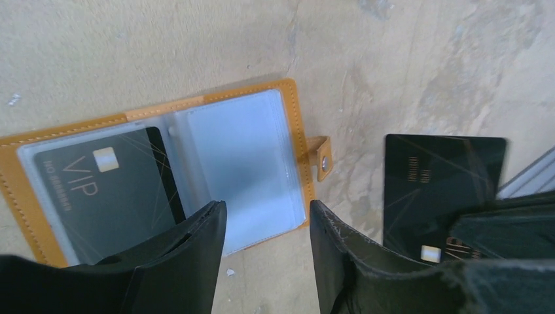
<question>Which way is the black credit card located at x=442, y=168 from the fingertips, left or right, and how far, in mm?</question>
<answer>88mm right.</answer>
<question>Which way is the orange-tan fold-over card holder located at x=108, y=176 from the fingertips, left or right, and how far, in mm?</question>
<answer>78mm left.</answer>
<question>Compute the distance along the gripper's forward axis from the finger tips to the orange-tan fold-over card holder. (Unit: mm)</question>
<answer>5mm.</answer>
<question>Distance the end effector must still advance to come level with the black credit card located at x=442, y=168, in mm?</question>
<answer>10mm.</answer>
